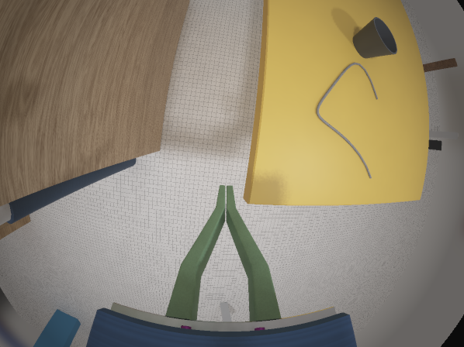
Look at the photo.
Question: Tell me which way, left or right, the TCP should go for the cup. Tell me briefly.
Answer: For the cup, it's right.

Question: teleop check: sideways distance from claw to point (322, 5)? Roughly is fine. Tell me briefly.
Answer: Around 19 cm right.

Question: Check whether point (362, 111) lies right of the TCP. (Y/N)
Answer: Y

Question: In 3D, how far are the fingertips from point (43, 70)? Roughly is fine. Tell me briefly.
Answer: 29 cm away.

